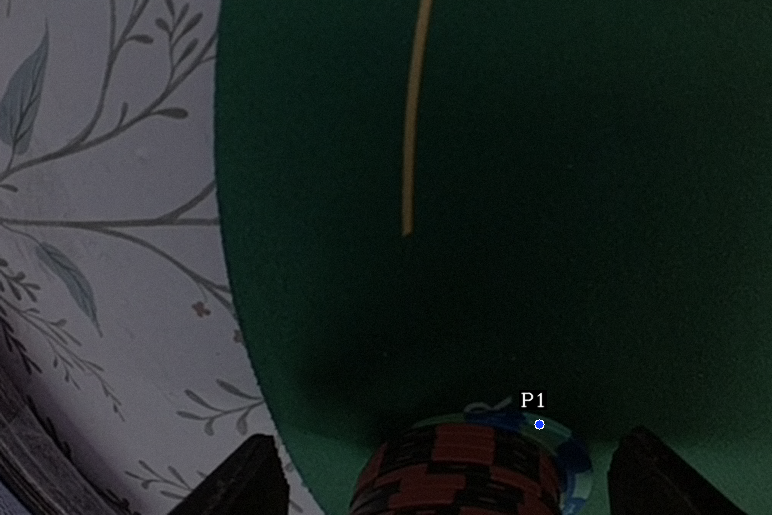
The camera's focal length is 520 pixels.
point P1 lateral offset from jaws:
right: 0.018 meters
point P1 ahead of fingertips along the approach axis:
0.005 meters
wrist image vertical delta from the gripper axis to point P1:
up: 0.004 meters
